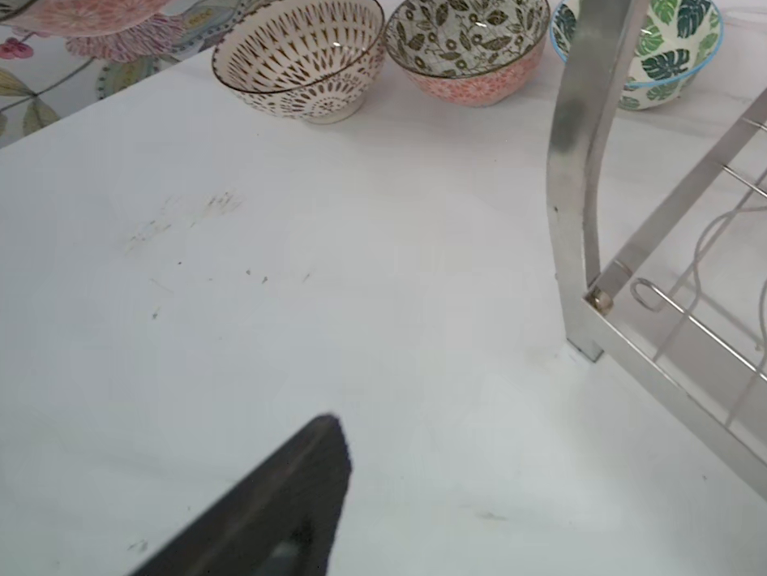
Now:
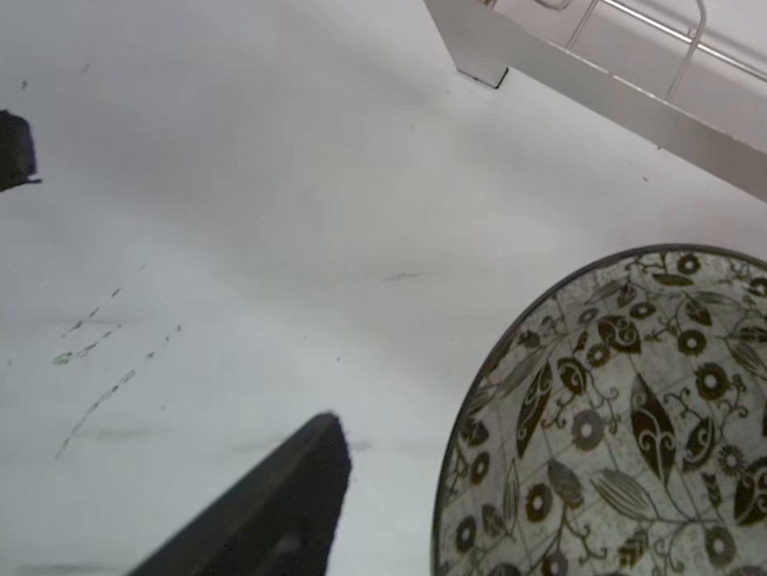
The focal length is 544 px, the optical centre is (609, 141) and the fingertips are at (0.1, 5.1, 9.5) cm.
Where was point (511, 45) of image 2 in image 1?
[612, 340]
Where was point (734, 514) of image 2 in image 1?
out of view
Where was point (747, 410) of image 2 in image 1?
out of view
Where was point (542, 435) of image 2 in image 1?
out of view
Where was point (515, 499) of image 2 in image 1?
out of view
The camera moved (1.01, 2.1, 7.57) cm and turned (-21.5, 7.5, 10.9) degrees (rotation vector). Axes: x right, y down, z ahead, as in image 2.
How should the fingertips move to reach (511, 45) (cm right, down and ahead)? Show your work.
Same point in image 1: (612, 340)
Lens distortion: small, but non-square pixels can throw off triangulation
Depth by eye ≈ 17.4 cm
Right of the camera ≈ -3.1 cm
Down from the camera ≈ -2.9 cm
From the fingertips = (right, down, depth) − fingertips = (-3.1, -2.9, 17.4) − (0.1, 5.1, 9.5) = (-3.2, -8.0, 7.9) cm
If I closed now, would that point be between the fingertips? no
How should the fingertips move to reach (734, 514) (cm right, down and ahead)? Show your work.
Same point in image 1: out of view, so can't triangulate
Depth by eye ≈ 15.3 cm
Right of the camera ≈ 3.5 cm
Down from the camera ≈ 9.8 cm
From the fingertips = (right, down, depth) − fingertips = (3.5, 9.8, 15.3) − (0.1, 5.1, 9.5) = (3.4, 4.7, 5.8) cm
If I closed now, would that point be between the fingertips? no
